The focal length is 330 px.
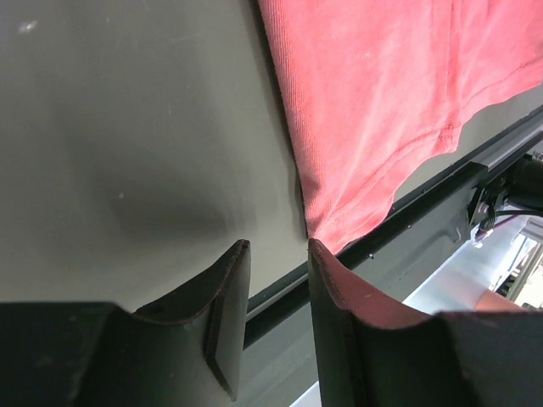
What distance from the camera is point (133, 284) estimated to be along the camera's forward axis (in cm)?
13.0

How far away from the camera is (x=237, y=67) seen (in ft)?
0.378

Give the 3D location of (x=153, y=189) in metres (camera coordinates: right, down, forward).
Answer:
(-0.043, -0.005, 0.116)

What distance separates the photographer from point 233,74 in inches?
4.54

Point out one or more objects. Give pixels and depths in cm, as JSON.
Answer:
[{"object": "shirt", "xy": [381, 103], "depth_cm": 16.9}]

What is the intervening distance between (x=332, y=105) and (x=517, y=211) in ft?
1.247

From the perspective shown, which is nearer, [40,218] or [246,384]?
[40,218]

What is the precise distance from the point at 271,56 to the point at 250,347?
164 millimetres

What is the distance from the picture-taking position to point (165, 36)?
96mm

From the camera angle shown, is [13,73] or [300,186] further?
[300,186]

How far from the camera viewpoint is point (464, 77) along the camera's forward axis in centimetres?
21.5

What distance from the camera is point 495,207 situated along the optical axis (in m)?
0.397

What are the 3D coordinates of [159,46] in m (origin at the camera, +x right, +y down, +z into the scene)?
(-0.034, -0.046, 0.096)

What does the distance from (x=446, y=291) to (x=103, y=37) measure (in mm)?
557

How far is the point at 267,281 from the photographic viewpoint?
7.44 inches

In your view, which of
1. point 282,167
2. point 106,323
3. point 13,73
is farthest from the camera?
point 282,167

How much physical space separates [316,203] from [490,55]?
0.574 ft

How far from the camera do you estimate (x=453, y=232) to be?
15.02 inches
